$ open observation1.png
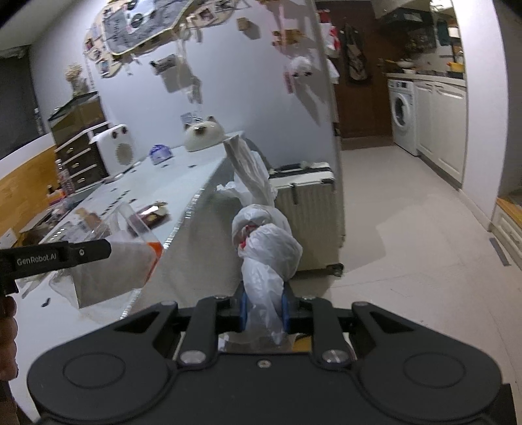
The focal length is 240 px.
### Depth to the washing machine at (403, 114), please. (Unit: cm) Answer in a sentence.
The scene depth at the washing machine at (403, 114) is 218.1 centimeters.

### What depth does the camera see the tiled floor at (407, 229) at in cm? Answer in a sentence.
The distance between the lens and the tiled floor at (407, 229) is 137.0 centimeters.

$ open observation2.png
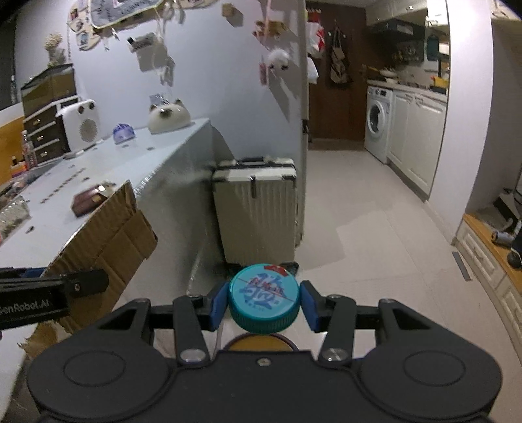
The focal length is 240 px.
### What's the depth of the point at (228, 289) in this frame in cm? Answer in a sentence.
The range from the camera to the point at (228, 289) is 12.9 centimeters.

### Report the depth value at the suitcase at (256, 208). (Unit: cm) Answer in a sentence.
The z-distance from the camera to the suitcase at (256, 208) is 101.3 centimeters.

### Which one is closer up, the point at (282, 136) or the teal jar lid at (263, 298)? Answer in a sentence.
Weighing the point at (282, 136) against the teal jar lid at (263, 298) for camera distance, the nearer is the teal jar lid at (263, 298).

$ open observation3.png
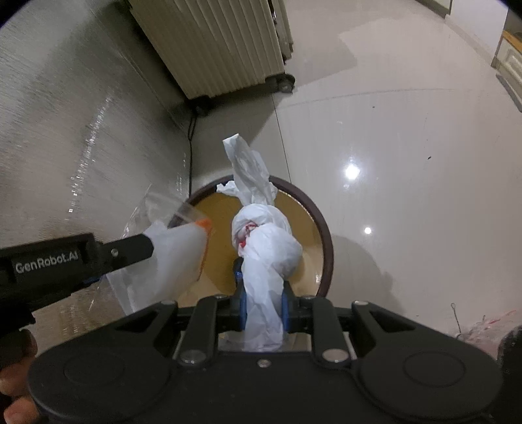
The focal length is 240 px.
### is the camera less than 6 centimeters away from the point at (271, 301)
no

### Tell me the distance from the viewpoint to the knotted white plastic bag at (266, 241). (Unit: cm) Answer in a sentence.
The estimated depth of the knotted white plastic bag at (266, 241) from the camera is 13.3 centimeters.

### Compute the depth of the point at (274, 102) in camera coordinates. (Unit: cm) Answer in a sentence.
The point at (274, 102) has a depth from the camera of 72.8 centimeters.

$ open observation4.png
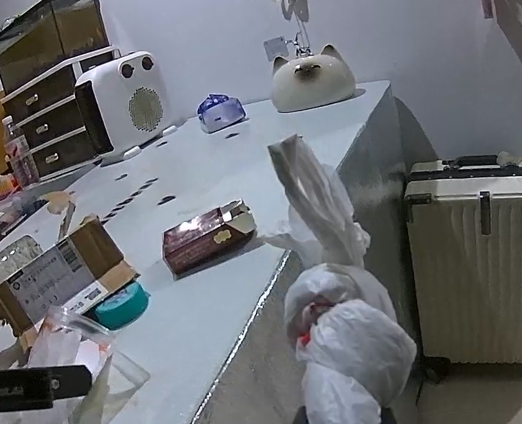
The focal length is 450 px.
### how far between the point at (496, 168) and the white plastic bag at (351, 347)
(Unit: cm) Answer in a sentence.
Going straight from the point at (496, 168) to the white plastic bag at (351, 347) covers 95.4 centimeters.

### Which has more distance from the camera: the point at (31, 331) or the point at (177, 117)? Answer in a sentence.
Of the point at (177, 117) and the point at (31, 331), the more remote from the camera is the point at (177, 117).

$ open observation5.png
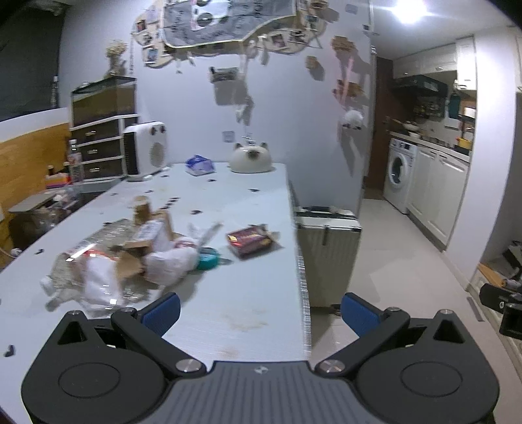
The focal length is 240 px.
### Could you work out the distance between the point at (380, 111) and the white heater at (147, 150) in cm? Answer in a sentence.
Measured point to point, the point at (380, 111) and the white heater at (147, 150) are 308.4 centimeters apart.

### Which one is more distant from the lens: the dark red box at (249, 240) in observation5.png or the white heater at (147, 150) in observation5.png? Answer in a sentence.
Seen from the camera, of the dark red box at (249, 240) in observation5.png and the white heater at (147, 150) in observation5.png the further one is the white heater.

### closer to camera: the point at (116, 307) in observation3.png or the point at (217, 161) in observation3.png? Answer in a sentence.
For the point at (116, 307) in observation3.png versus the point at (217, 161) in observation3.png, closer to the camera is the point at (116, 307) in observation3.png.

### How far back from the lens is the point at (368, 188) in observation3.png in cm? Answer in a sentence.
The image puts the point at (368, 188) in observation3.png at a depth of 56.9 centimeters.

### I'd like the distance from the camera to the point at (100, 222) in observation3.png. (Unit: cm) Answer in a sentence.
The point at (100, 222) in observation3.png appears at a camera distance of 32.1 centimeters.

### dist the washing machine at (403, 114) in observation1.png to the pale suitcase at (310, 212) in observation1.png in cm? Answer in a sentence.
The washing machine at (403, 114) in observation1.png and the pale suitcase at (310, 212) in observation1.png are 212.8 centimeters apart.

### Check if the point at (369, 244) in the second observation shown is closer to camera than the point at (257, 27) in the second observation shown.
no

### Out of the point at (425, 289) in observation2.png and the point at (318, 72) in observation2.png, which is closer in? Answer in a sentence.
Depth-wise, of the point at (425, 289) in observation2.png and the point at (318, 72) in observation2.png, the nearer is the point at (425, 289) in observation2.png.

